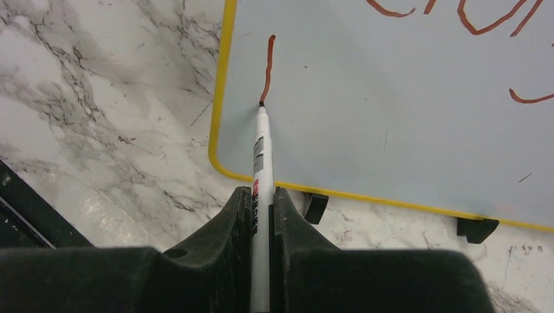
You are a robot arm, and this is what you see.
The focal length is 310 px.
dist the fresh vertical red stroke @ (269, 65) to the white marker @ (260, 154)? Answer in cm.
Answer: 5.7
How far into the scene is the white marker @ (260, 154), counting from the camera? Answer in cm.
Answer: 15.8
For pixel (455, 32) and pixel (288, 170), which is farther from the camera?
Answer: pixel (288, 170)
Does the camera see pixel (229, 283) from a shorter distance than pixel (368, 27)?
Answer: yep
Of the two, pixel (106, 197) and the fresh vertical red stroke @ (269, 65), which one is farther back?
Answer: pixel (106, 197)
What is the distance between the camera and pixel (125, 255)? Answer in cm.
Answer: 3.4
Estimate depth: pixel (404, 94). Answer in cm.
Answer: 19.2
